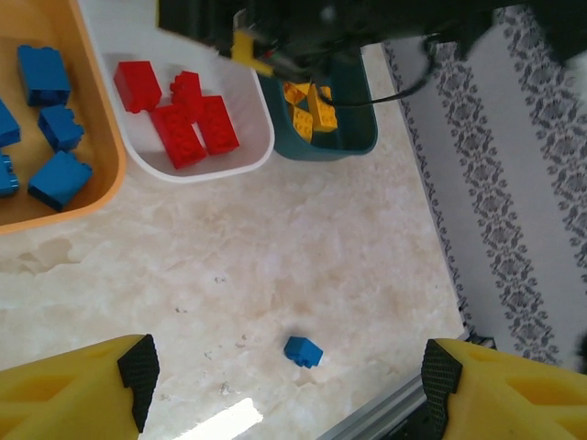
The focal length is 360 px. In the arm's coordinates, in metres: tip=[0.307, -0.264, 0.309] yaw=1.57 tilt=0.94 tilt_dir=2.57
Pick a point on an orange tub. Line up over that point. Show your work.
Orange tub: at (96, 128)
Where the gripper would land: (95, 337)
Error right in the picture ≈ -0.031 m
Error up in the picture ≈ 0.180 m
Picture right, in the arm's axes = (cos(yaw), sin(yaw)) = (cos(1.57), sin(1.57)) = (0.001, 1.000)
Picture up, in the arm's axes = (-sin(yaw), cos(yaw)) = (-1.000, 0.001)
Move = error right × picture right + error up × picture up = -0.031 × (0.001, 1.000) + 0.180 × (-1.000, 0.001) = (-0.180, -0.031) m
New position = tip + move = (0.307, -0.264) + (-0.180, -0.031) = (0.127, -0.295) m
Distance to move = √((-0.180)² + (-0.031)²) = 0.183 m
Already lined up (within 0.02 m)? 0.183 ≥ 0.02, so no
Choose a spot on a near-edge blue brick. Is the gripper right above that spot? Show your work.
Near-edge blue brick: at (303, 350)
Where the gripper would land: (95, 337)
Error right in the picture ≈ 0.209 m
Error up in the picture ≈ -0.013 m
Picture right, in the arm's axes = (cos(yaw), sin(yaw)) = (cos(1.57), sin(1.57)) = (0.001, 1.000)
Picture up, in the arm's axes = (-sin(yaw), cos(yaw)) = (-1.000, 0.001)
Move = error right × picture right + error up × picture up = 0.209 × (0.001, 1.000) + (-0.013) × (-1.000, 0.001) = (0.013, 0.209) m
New position = tip + move = (0.307, -0.264) + (0.013, 0.209) = (0.320, -0.055) m
Distance to move = √(0.013² + 0.209²) = 0.209 m
Lined up (within 0.02 m)? 0.209 ≥ 0.02, so no
